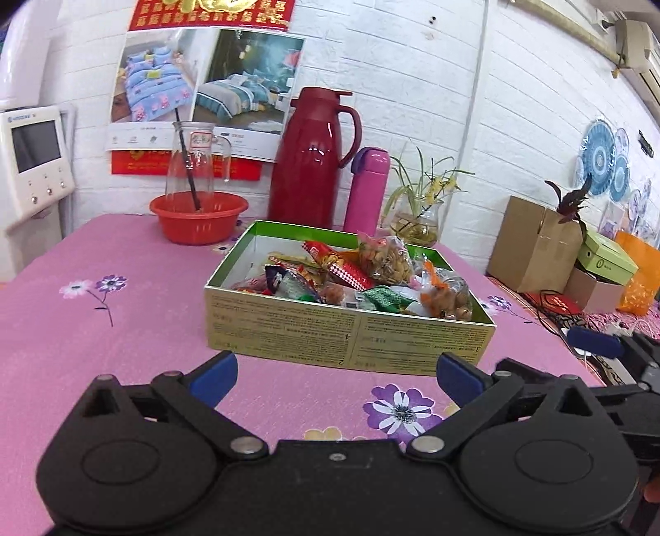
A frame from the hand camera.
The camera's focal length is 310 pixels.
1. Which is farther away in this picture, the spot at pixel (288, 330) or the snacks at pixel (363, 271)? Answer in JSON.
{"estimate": "snacks"}
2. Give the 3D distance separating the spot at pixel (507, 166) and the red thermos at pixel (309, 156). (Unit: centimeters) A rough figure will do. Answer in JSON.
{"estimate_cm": 58}
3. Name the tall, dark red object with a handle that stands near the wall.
A thermos jug
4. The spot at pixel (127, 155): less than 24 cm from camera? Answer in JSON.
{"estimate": false}
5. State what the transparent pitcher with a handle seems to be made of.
It seems to be made of clear glass.
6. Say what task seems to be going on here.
The gripper seems to be reaching toward a box of packaged snacks on a table, perhaps to pick up or place one.
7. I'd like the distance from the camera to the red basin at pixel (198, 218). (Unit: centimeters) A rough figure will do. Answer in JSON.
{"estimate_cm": 44}
